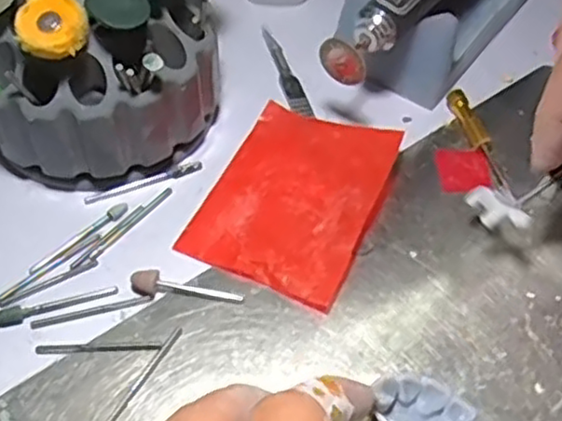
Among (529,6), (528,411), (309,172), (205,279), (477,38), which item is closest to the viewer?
(528,411)

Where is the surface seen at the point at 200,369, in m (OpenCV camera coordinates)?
(-0.028, 0.055, 0.244)

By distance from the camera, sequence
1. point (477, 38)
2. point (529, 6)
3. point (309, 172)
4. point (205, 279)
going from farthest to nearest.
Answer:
1. point (529, 6)
2. point (477, 38)
3. point (309, 172)
4. point (205, 279)

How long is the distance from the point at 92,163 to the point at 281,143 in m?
0.080

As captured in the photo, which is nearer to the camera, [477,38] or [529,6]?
[477,38]

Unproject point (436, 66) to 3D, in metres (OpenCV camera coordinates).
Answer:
(0.070, -0.065, 0.314)

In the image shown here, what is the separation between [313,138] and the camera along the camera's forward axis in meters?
0.302

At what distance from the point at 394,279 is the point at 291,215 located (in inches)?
1.88

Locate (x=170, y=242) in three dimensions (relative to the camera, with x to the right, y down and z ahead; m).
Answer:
(-0.044, 0.013, 0.275)

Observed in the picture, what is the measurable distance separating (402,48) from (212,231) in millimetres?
121

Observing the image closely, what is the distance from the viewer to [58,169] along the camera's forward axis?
0.278 m

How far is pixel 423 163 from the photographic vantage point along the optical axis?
11.97 inches

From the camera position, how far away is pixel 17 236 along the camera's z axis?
0.905 ft

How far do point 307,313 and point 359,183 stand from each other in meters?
0.059

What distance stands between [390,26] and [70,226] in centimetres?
15.4

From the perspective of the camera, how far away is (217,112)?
31.9cm

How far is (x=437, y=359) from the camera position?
0.247m

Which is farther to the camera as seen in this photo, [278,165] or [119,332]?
[278,165]

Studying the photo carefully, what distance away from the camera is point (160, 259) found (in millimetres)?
269

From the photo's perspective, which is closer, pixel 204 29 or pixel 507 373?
pixel 507 373

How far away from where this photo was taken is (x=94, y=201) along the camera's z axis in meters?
0.287

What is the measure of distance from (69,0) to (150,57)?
0.107ft

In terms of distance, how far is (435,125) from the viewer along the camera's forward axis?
32.1cm
